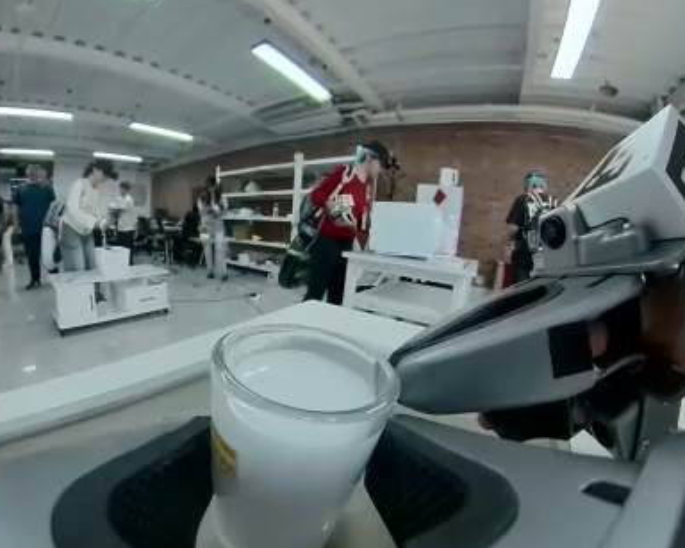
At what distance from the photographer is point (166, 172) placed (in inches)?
213.56

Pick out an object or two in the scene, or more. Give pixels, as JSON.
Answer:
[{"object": "cup", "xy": [295, 429]}]

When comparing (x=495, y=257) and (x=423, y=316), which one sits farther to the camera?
(x=495, y=257)

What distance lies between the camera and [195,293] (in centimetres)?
288.3

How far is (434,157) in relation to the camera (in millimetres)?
3544

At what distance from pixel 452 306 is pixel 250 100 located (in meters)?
4.20

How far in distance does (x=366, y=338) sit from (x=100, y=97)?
5129 millimetres

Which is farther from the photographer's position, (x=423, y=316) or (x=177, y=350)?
(x=423, y=316)

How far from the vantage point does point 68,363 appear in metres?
1.14

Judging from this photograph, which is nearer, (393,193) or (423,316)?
(423,316)

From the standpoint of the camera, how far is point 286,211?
427.9cm

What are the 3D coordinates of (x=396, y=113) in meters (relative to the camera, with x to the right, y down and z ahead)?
(0.787, -2.143, 3.370)

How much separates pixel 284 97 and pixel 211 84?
1094 millimetres

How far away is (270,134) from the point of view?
14.491 feet

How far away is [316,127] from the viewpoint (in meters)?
4.03

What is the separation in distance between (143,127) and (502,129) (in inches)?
208.08

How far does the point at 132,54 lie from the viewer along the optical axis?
6.587 feet

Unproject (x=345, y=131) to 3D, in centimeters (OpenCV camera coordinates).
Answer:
(9.6, -222.2, 396.6)
